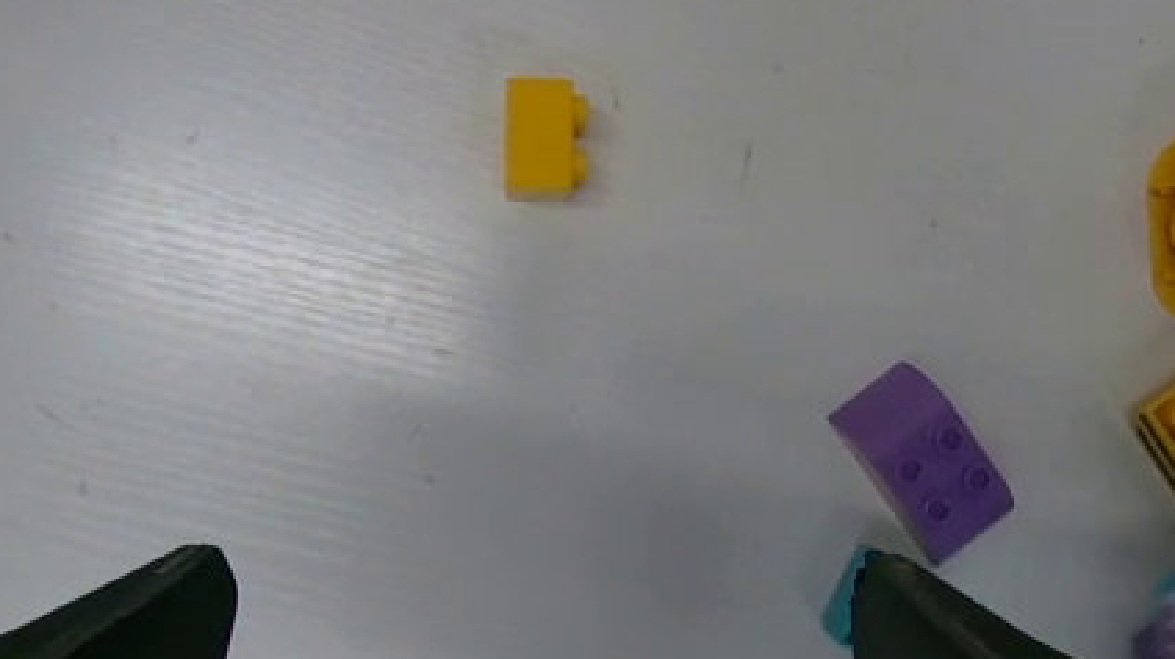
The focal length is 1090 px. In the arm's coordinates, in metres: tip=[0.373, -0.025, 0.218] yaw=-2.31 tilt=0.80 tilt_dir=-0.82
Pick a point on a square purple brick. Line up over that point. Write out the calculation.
Square purple brick: pixel (915, 447)
Where the gripper would land: (494, 455)
Gap right in the image ≈ 0.131 m
Gap up in the image ≈ 0.005 m
Image right, in the arm's axes = (cos(yaw), sin(yaw)) = (cos(-2.31), sin(-2.31)) = (-0.674, -0.739)
Image up, in the arm's axes = (-sin(yaw), cos(yaw)) = (0.739, -0.674)
Move = gap right × image right + gap up × image up = 0.131 × (-0.674, -0.739) + 0.005 × (0.739, -0.674) = (-0.085, -0.100) m
New position = tip + move = (0.373, -0.025) + (-0.085, -0.100) = (0.288, -0.125) m
Length of the move = √((-0.085)² + (-0.100)²) = 0.131 m
Lined up already (within 0.02 m)? 0.131 ≥ 0.02, so no
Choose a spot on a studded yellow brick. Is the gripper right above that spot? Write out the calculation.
Studded yellow brick: pixel (547, 114)
Where the gripper would land: (494, 455)
Gap right in the image ≈ 0.014 m
Gap up in the image ≈ 0.101 m
Image right, in the arm's axes = (cos(yaw), sin(yaw)) = (cos(-2.31), sin(-2.31)) = (-0.674, -0.739)
Image up, in the arm's axes = (-sin(yaw), cos(yaw)) = (0.739, -0.674)
Move = gap right × image right + gap up × image up = 0.014 × (-0.674, -0.739) + 0.101 × (0.739, -0.674) = (0.065, -0.078) m
New position = tip + move = (0.373, -0.025) + (0.065, -0.078) = (0.438, -0.103) m
Length of the move = √(0.065² + (-0.078)²) = 0.102 m
Lined up (within 0.02 m)? 0.102 ≥ 0.02, so no
